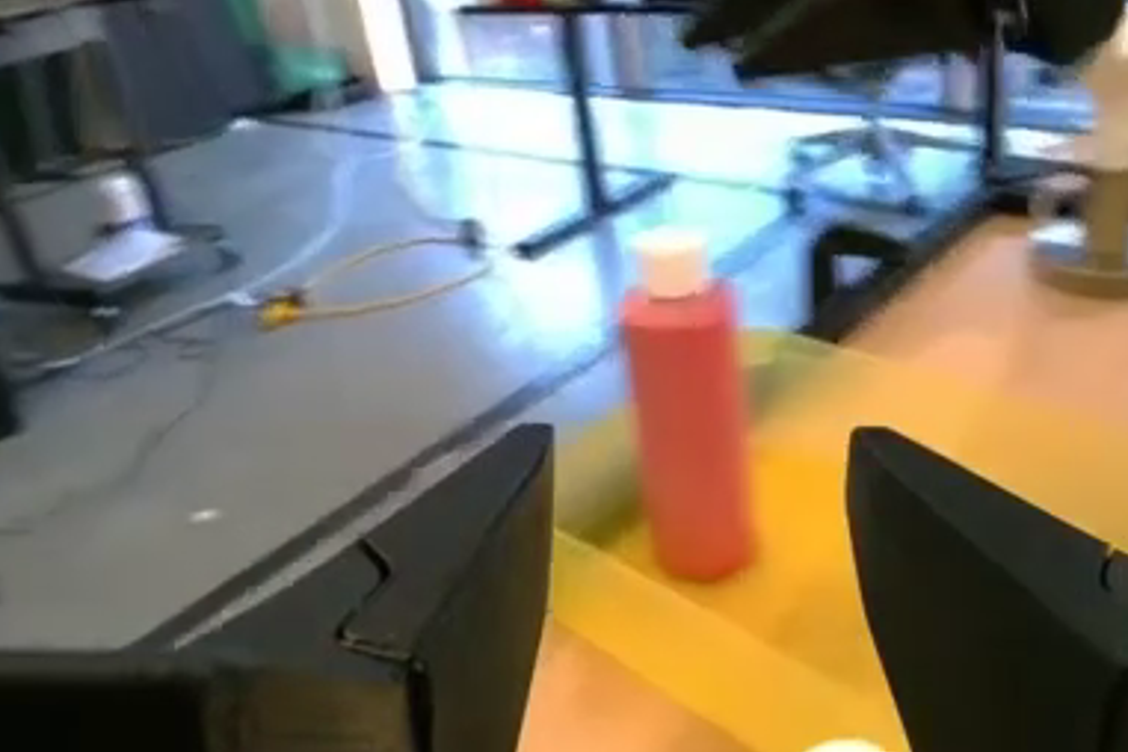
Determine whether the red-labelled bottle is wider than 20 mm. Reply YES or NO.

YES

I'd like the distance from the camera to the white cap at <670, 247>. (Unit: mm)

388 mm

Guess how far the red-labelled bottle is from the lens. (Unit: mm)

387 mm

